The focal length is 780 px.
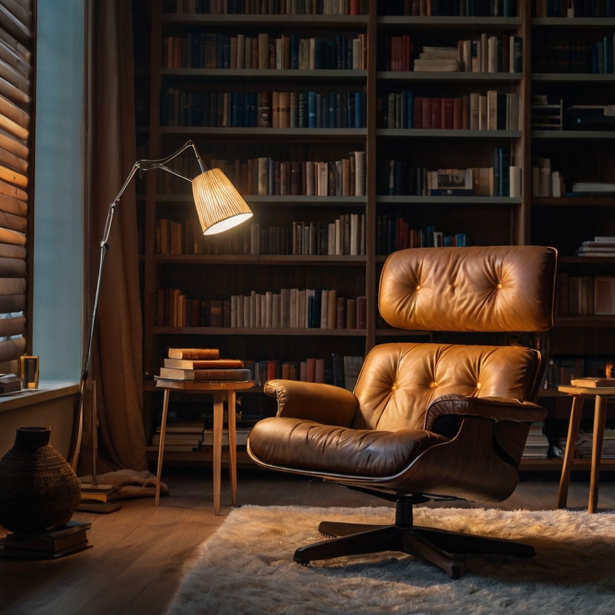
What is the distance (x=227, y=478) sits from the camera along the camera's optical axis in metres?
3.82

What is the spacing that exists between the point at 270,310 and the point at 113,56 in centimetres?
142

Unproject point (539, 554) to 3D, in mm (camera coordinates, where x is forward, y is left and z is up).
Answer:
(2432, -723, -768)

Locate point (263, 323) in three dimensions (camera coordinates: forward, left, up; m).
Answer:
(3.94, 0.22, -0.08)

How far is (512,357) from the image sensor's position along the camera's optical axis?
2.57 meters

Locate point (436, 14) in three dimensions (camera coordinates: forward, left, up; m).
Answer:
(3.98, -0.66, 1.49)

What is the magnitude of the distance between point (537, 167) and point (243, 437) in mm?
2014

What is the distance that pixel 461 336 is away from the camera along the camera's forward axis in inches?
163

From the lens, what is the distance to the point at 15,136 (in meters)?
3.16

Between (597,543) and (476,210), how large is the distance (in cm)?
211

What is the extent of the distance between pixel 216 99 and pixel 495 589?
9.14ft

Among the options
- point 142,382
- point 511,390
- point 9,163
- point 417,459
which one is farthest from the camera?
point 142,382

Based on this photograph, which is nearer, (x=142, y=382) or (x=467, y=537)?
(x=467, y=537)

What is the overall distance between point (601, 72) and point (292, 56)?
1558mm

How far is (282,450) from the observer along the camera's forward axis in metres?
2.25

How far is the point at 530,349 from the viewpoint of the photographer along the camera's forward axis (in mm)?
2574

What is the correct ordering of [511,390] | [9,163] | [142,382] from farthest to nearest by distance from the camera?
[142,382] > [9,163] > [511,390]

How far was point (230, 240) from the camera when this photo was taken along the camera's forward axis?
396cm

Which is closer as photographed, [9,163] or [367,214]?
[9,163]

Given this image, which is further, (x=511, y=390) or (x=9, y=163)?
(x=9, y=163)

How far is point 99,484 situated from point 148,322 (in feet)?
3.11

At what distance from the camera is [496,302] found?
2678 mm

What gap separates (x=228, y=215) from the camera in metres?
2.96
